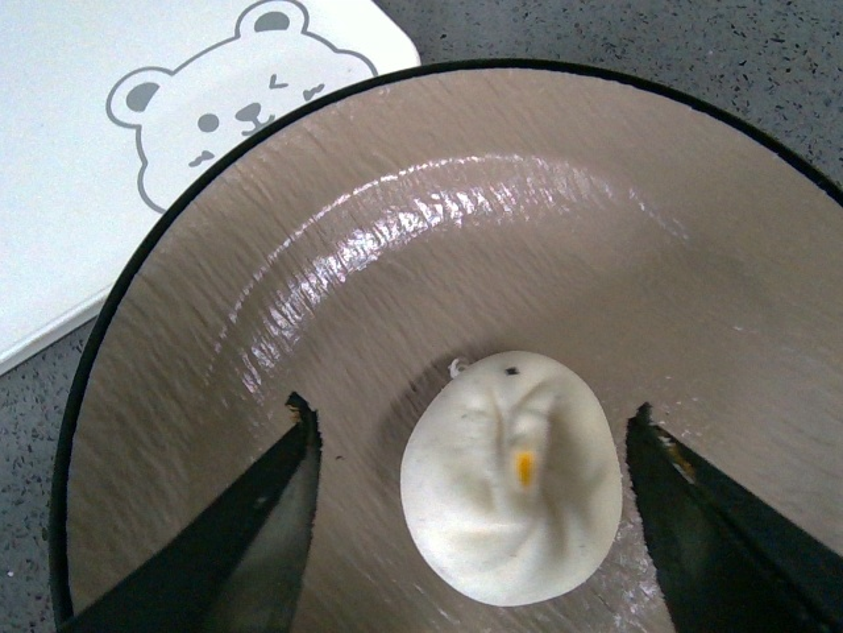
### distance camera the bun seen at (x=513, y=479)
about 11.8 cm

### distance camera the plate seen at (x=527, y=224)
about 16.8 cm

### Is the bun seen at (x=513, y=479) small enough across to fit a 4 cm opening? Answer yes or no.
no

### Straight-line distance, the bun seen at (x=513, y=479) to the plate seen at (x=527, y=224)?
about 8.4 cm

